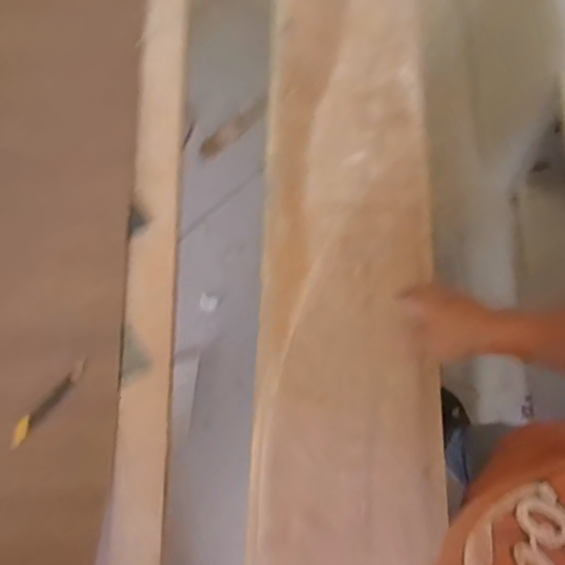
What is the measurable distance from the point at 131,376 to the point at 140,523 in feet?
0.55

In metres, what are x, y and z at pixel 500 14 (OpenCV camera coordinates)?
(0.684, -0.841, 1.660)

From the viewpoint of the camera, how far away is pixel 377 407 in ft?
2.23

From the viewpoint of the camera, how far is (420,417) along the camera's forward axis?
2.188 feet

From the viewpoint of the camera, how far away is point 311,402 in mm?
691

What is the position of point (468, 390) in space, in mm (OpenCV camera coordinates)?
(474, 276, 1345)

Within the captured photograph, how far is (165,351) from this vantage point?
69.0 centimetres

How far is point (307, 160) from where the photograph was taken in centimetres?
81.1

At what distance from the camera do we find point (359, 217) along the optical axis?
76.8 centimetres

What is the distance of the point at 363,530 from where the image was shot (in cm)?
64.0

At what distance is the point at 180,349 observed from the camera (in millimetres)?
1438

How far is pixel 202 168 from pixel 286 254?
2.974 feet

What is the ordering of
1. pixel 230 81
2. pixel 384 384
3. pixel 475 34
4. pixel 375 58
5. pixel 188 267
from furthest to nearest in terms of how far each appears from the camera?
1. pixel 230 81
2. pixel 475 34
3. pixel 188 267
4. pixel 375 58
5. pixel 384 384

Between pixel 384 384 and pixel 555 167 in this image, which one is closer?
pixel 384 384

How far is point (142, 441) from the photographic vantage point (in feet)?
2.13

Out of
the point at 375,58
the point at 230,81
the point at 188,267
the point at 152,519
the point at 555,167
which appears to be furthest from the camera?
the point at 230,81

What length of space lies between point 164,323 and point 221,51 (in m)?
1.53

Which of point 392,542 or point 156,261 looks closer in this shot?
point 392,542

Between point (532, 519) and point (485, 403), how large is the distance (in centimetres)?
104.1

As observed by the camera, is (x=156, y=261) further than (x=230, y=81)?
No

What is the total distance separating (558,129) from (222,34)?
4.123 feet

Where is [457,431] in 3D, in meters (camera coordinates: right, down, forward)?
(0.394, 0.335, 1.187)

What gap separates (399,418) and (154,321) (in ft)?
1.08
